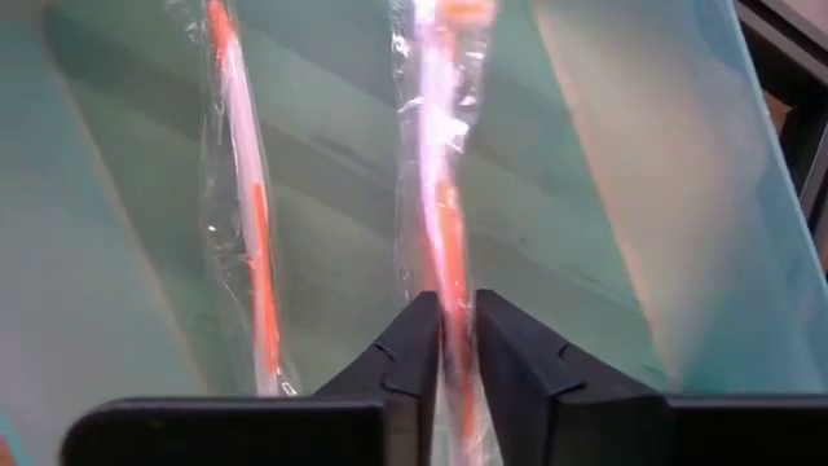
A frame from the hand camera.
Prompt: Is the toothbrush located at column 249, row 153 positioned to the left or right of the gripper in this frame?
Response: Left

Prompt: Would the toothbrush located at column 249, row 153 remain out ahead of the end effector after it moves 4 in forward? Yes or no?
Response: No

